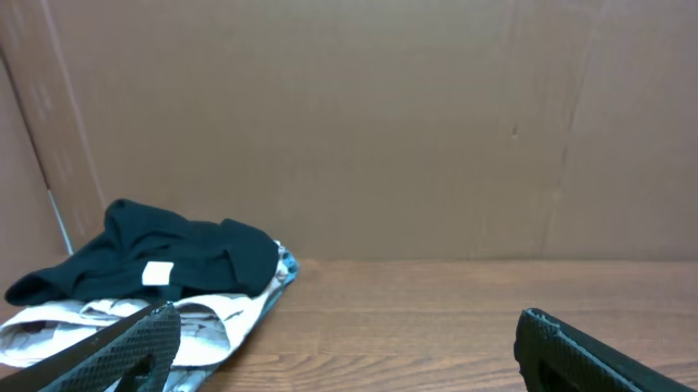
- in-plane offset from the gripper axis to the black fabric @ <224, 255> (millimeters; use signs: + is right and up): -160, -192
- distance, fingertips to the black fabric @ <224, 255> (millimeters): 390
